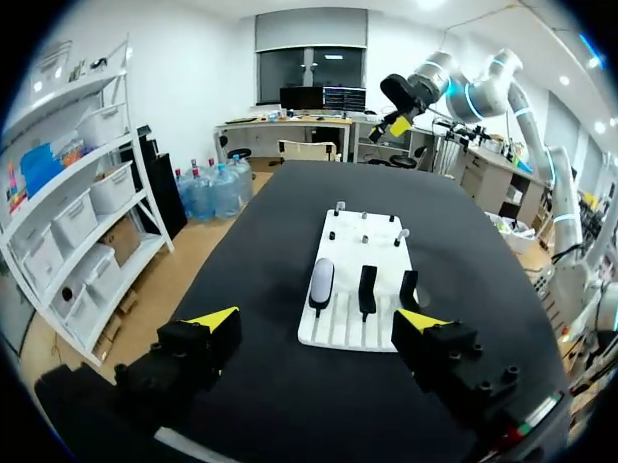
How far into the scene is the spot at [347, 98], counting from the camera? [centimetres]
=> 223.8 cm
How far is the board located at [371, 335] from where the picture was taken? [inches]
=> 8.8 in
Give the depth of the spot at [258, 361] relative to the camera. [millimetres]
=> 207 mm
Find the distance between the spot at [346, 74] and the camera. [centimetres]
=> 228.3 cm
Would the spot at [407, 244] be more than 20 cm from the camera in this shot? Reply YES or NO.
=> YES
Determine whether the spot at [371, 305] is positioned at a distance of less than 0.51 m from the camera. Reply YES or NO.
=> YES
